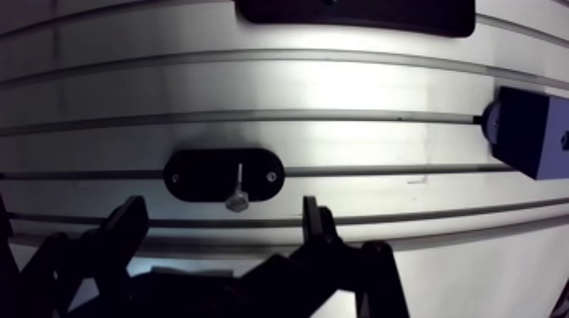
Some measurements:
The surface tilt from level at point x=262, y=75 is 0°.
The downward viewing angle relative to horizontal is 72°.
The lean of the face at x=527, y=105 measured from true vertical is 4°.
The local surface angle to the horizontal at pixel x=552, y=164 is 2°.
